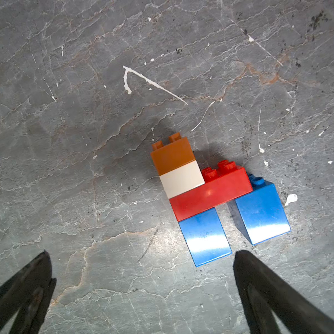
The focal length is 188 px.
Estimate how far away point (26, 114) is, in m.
0.19
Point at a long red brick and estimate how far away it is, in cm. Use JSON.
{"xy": [211, 197], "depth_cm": 14.7}
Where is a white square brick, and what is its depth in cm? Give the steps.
Position in the image: (182, 179)
Edge pixels: (163, 187), (200, 171)
Size in the image = sqrt((200 - 163)^2 + (187 - 171)^2) = 40 px
Real size ≈ 3.1 cm
Depth = focal length * real size / size in the image = 188 * 3.1 / 40 = 14.6 cm
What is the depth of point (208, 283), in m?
0.18
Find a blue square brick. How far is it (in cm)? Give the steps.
Position in the image: (205, 240)
Edge pixels: (196, 215), (214, 259)
Size in the image = sqrt((214 - 196)^2 + (259 - 215)^2) = 48 px
Real size ≈ 3.7 cm
Depth = focal length * real size / size in the image = 188 * 3.7 / 48 = 14.5 cm
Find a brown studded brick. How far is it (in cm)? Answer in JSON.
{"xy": [171, 155], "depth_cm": 14.7}
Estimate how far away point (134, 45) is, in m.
0.17
